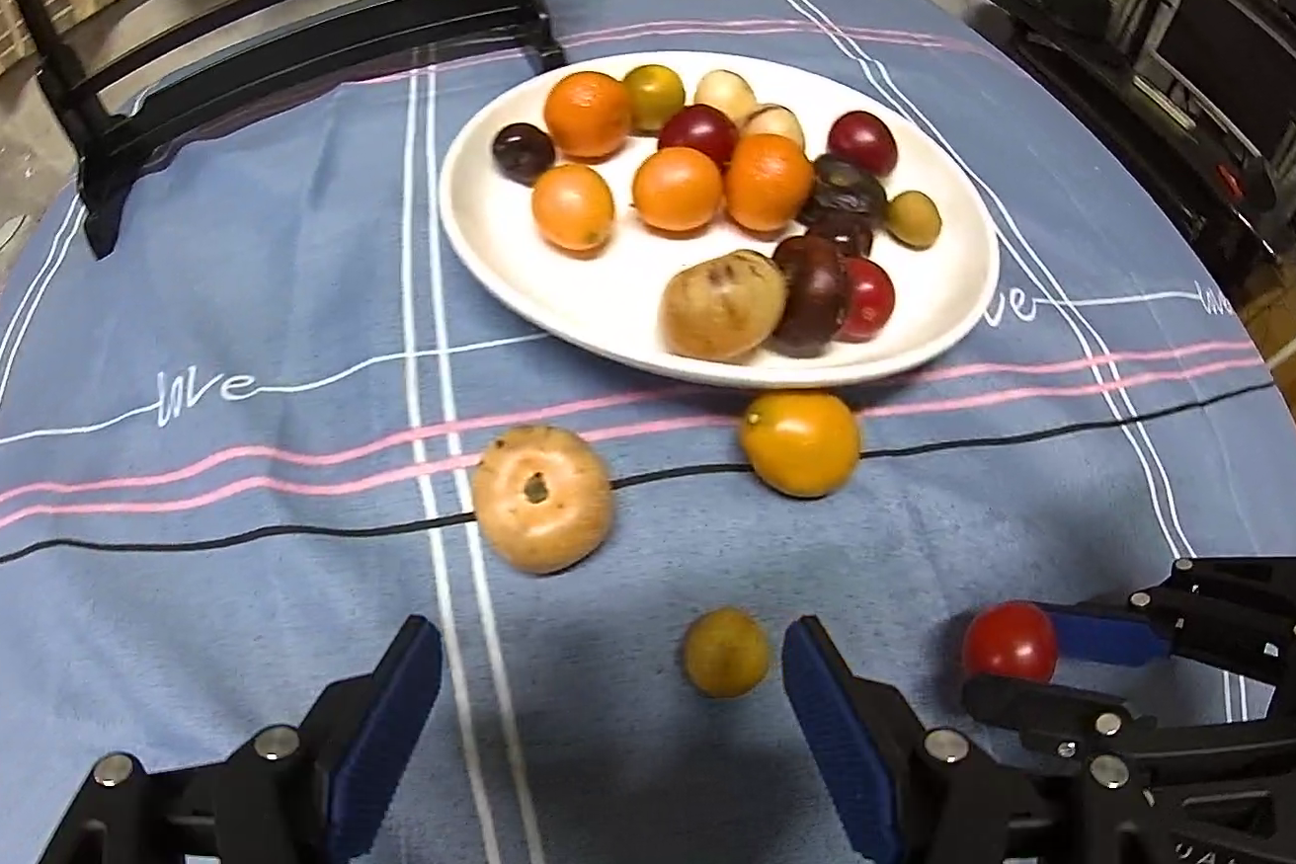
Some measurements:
Does the width of the small yellow fruit at (727, 643) fall short of 4 centimeters? Yes or no?
Yes
What 3D move in camera directions (left/right, up/down, forward/back) takes the small yellow fruit at (727, 643) to the position of the black stand at (321, 50)?
23.5 centimeters left; 34.1 centimeters up; 15.0 centimeters forward
which way does the white plate at (601, 304) need to move to get to the black stand at (321, 50)? left or right?
Left
To be placed on the white plate at (601, 304), does the black stand at (321, 50) have to go down or up in the frame?
Down
